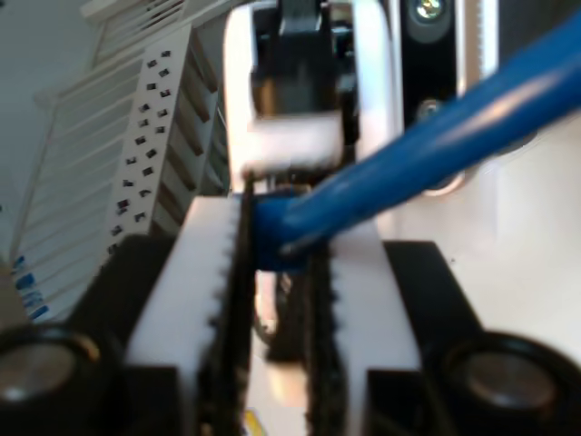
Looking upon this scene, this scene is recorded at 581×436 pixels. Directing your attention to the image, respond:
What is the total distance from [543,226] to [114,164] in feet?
7.31

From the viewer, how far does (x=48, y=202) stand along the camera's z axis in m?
2.99

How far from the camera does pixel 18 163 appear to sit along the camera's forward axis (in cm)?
303.8

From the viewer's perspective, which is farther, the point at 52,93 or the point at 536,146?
the point at 52,93

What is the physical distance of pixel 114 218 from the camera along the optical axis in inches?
111.59

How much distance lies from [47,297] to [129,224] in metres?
0.56

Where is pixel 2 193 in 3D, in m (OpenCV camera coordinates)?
(-1.590, -0.120, 3.006)

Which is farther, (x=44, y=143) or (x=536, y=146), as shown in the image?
(x=44, y=143)

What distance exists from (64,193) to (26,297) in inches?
22.63

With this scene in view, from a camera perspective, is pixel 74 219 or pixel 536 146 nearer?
pixel 536 146

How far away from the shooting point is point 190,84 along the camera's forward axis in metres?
3.20

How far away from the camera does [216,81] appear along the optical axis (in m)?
3.60

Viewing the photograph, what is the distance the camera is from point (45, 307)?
2.83 meters

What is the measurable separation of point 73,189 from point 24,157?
342mm

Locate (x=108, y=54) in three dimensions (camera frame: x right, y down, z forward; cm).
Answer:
(-106.1, -91.2, 313.6)

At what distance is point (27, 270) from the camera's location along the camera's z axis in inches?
113.47

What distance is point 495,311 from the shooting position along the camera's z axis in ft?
5.09

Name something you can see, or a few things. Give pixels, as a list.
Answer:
- blue cable (428, 137)
